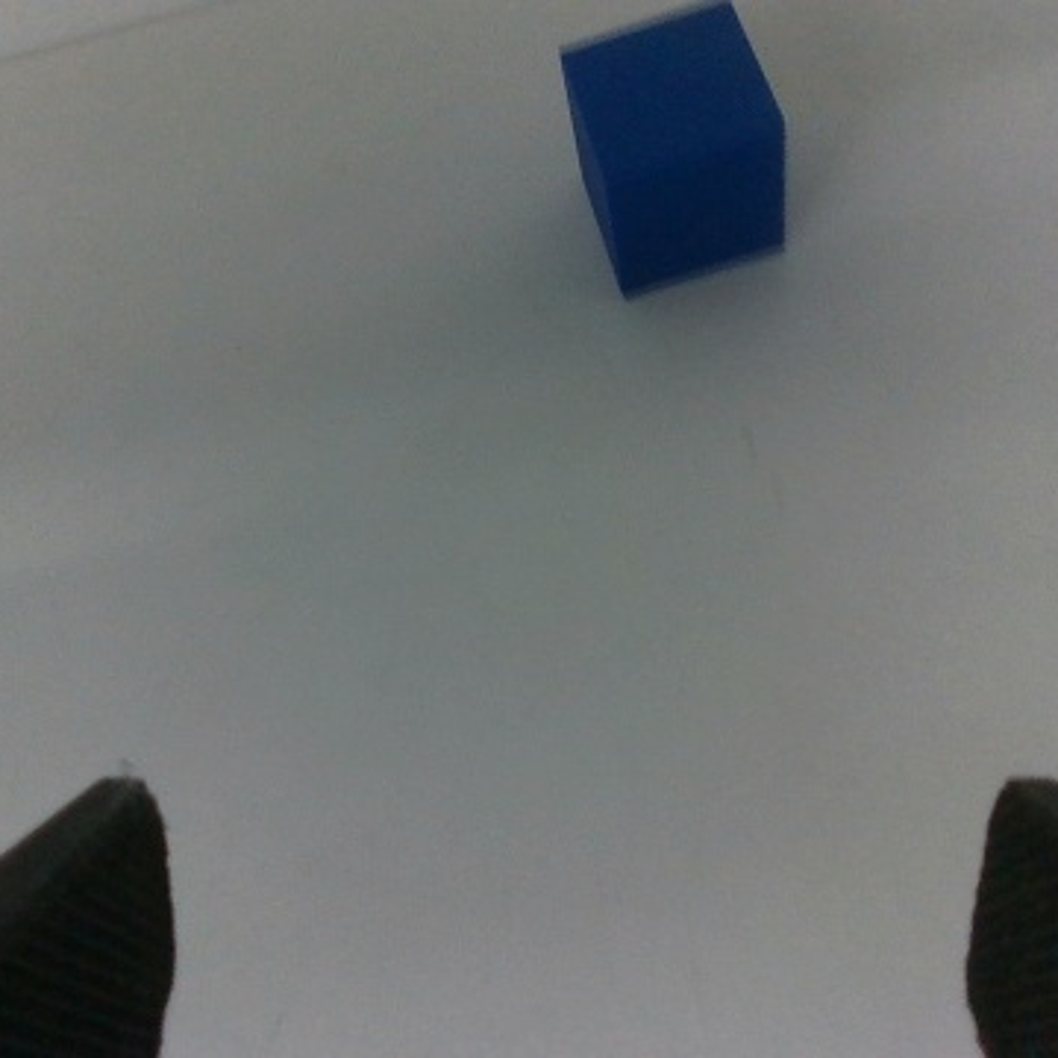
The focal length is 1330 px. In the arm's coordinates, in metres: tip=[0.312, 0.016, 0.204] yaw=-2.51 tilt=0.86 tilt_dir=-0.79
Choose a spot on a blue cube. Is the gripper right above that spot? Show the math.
Blue cube: at (677, 145)
Spot straight below the gripper: below the image
Offset right in the image: about 0.014 m
Offset up in the image: about 0.233 m
Image right, in the arm's axes = (cos(yaw), sin(yaw)) = (cos(-2.51), sin(-2.51)) = (-0.807, -0.590)
Image up, in the arm's axes = (-sin(yaw), cos(yaw)) = (0.590, -0.807)
Move = offset right * image right + offset up * image up = 0.014 * (-0.807, -0.590) + 0.233 * (0.590, -0.807) = (0.126, -0.196) m
Target = tip + move = (0.312, 0.016) + (0.126, -0.196) = (0.438, -0.180) m
Distance to move = sqrt(0.126^2 + (-0.196)^2) = 0.233 m
Lined up (within 0.02 m)? 0.233 >= 0.02, so no
